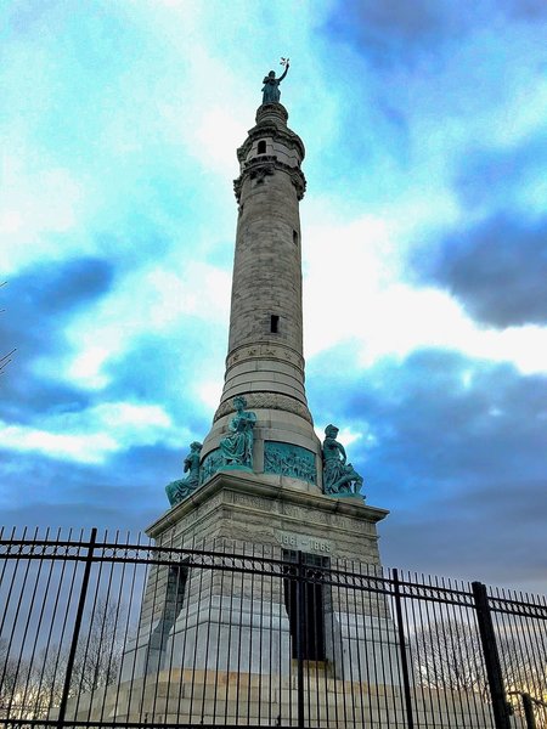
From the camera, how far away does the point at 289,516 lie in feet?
56.8

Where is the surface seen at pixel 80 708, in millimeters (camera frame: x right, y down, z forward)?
(-4324, 7735, 13312)

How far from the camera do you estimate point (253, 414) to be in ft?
64.0

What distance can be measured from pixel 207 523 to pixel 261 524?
1.56m

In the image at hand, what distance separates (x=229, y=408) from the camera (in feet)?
68.3

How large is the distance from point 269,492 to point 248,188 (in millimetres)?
14954

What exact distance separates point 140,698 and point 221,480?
6.47 meters

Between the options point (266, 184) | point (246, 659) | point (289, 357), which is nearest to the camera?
point (246, 659)

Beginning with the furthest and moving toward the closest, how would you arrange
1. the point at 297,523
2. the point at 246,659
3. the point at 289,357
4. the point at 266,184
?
the point at 266,184 > the point at 289,357 > the point at 297,523 > the point at 246,659

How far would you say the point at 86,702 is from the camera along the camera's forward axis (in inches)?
536

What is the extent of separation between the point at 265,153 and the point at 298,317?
8.49 meters

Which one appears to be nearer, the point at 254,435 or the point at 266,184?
the point at 254,435

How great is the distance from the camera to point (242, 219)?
2603cm

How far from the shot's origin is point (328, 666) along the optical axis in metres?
15.4

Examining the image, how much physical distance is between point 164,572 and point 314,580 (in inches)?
393

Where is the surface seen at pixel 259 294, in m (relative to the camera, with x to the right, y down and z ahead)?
(-0.54, -2.70, 22.95)

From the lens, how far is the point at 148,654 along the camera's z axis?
14.5 meters

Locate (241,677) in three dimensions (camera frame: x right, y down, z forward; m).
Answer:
(-0.70, 6.85, 12.98)

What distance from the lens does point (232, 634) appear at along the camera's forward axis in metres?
14.4

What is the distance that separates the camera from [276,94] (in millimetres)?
31312

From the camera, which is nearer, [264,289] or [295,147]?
[264,289]

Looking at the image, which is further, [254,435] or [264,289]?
[264,289]

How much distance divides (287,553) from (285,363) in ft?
23.9
